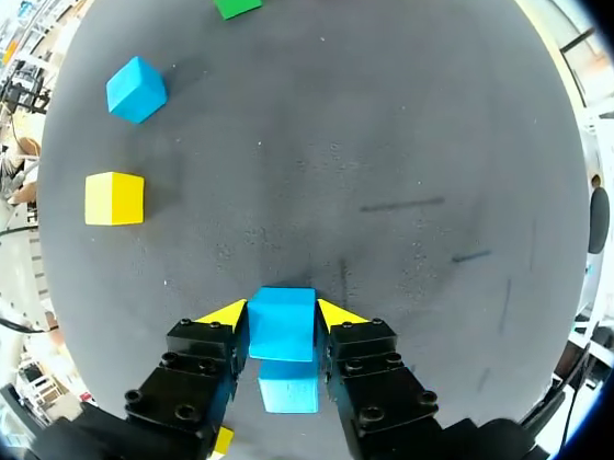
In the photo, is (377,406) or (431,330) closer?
(377,406)

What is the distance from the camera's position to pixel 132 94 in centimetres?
8.9

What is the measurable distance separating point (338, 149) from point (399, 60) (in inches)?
3.08

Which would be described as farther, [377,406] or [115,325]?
[115,325]

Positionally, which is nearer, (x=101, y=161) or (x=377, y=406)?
(x=377, y=406)

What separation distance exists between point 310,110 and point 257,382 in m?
0.17

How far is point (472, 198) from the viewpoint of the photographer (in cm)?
11.6

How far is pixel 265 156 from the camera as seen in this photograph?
0.12 m

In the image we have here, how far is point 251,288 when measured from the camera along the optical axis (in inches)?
4.91

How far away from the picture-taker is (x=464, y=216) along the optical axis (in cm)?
11.7

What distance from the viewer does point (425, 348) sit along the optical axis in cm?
12.6

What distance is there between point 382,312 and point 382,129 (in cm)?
10.3

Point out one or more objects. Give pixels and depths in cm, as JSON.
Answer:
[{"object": "blue cube", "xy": [281, 332], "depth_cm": 9.3}]

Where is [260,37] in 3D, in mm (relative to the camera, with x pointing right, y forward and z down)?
(-28, 111, -126)

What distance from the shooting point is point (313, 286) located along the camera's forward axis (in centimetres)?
12.4

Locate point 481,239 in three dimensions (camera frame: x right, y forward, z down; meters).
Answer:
(0.113, 0.118, 0.008)

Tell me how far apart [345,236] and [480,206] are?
92 millimetres

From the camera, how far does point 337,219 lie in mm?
120
